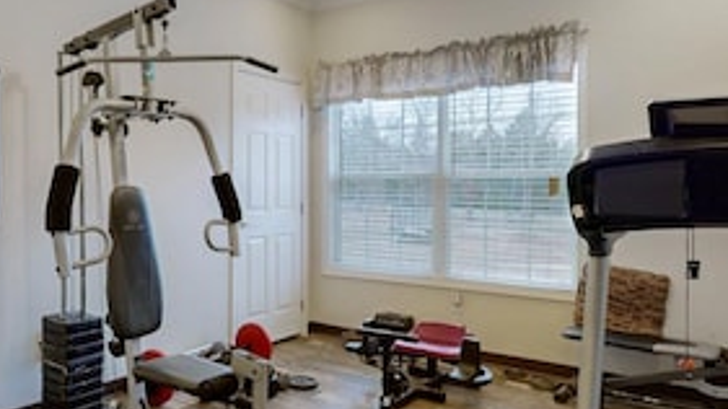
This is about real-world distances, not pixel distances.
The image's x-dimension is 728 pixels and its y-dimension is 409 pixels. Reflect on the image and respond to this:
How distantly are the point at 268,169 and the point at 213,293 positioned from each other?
110 centimetres

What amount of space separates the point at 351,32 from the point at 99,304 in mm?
2954

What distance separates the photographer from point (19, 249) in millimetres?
2909

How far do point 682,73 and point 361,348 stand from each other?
2470mm

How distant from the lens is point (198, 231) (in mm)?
4053

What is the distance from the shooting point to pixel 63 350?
2.73 m

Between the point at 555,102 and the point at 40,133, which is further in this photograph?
the point at 555,102

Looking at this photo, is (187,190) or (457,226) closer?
(187,190)

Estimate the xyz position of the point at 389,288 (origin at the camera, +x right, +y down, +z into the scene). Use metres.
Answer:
(0.13, 0.65, 4.97)

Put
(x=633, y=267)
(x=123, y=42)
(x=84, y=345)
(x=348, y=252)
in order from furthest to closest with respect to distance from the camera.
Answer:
(x=348, y=252), (x=633, y=267), (x=123, y=42), (x=84, y=345)

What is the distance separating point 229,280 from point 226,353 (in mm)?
1700

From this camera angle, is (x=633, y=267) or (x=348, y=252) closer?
(x=633, y=267)

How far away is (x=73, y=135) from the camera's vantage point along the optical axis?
2.43 metres

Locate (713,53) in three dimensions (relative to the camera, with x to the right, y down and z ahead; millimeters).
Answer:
(1878, -863, 3945)

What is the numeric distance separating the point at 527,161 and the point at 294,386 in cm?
216

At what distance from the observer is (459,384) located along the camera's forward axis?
4.12 meters

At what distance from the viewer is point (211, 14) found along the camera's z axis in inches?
163

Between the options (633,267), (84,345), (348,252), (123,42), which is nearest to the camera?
(84,345)

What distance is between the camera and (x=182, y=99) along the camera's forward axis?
12.7ft

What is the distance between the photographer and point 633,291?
4.09m

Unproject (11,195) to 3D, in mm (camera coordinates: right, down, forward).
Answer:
(-1824, -45, 2876)

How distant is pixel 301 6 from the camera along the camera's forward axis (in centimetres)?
508

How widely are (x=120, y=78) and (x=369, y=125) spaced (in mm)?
2170
